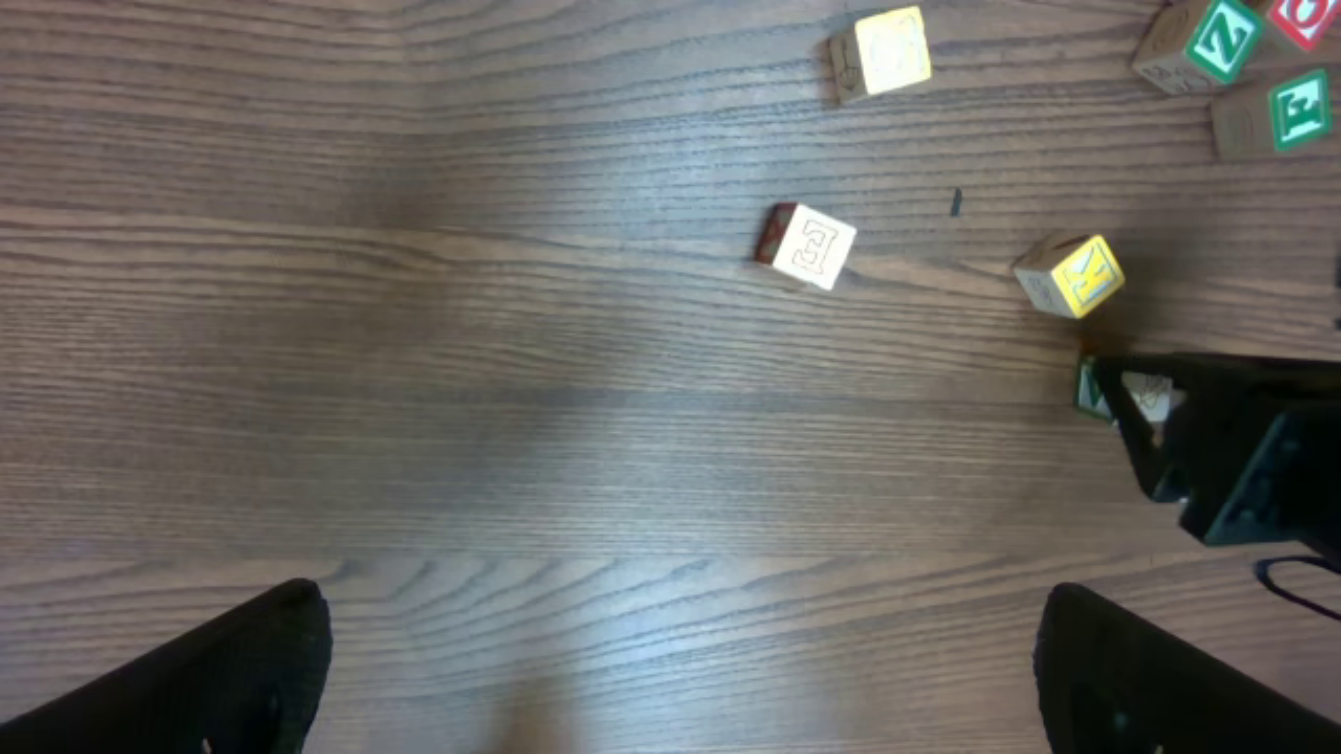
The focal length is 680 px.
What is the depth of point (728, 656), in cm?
38.1
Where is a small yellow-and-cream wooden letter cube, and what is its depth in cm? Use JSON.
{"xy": [883, 59], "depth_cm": 28.5}
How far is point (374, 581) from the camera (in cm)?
34.0
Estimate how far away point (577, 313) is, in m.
0.322
